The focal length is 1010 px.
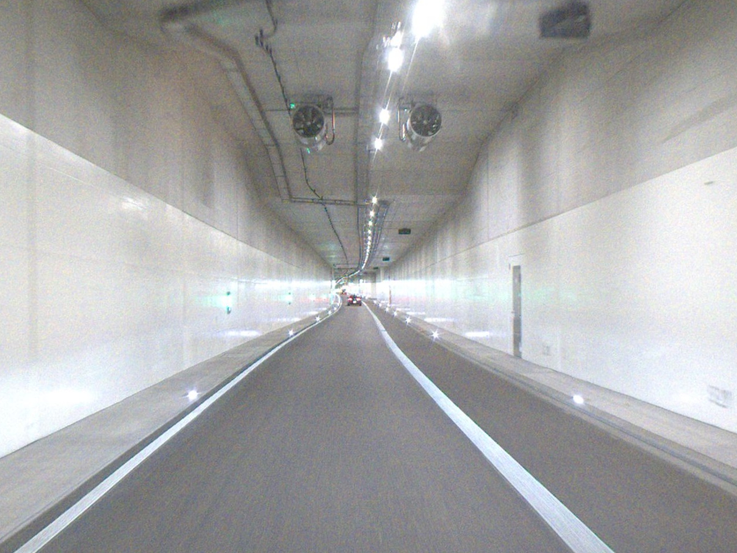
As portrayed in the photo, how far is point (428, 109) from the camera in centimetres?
2321

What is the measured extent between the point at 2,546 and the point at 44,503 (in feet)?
4.25

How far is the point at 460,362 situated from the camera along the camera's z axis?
22.8 metres

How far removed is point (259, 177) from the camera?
34410 millimetres

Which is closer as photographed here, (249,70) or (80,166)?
(80,166)

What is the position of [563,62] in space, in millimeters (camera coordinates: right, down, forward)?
(3762, -3939, 19616)

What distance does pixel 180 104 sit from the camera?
66.3ft

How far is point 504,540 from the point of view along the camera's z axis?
6.39 m

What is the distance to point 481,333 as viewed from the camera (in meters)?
33.0

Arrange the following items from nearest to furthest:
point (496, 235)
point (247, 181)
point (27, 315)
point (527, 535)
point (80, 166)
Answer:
point (527, 535) → point (27, 315) → point (80, 166) → point (496, 235) → point (247, 181)

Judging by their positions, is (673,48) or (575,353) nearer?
(673,48)

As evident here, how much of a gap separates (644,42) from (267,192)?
23.1 m

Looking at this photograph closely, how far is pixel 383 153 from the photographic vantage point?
32.3m

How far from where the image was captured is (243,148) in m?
31.3

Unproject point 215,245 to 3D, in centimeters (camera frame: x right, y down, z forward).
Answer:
(-376, -71, 2474)

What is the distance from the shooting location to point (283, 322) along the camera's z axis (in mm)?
47474

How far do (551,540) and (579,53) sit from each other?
525 inches

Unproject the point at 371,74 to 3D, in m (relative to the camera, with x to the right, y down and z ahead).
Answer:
(0.06, -3.97, 20.81)

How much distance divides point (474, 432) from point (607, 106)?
7216mm

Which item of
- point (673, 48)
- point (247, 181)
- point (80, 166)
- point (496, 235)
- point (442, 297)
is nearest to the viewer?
point (80, 166)

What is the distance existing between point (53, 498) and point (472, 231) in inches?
1085

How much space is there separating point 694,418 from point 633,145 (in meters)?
4.58
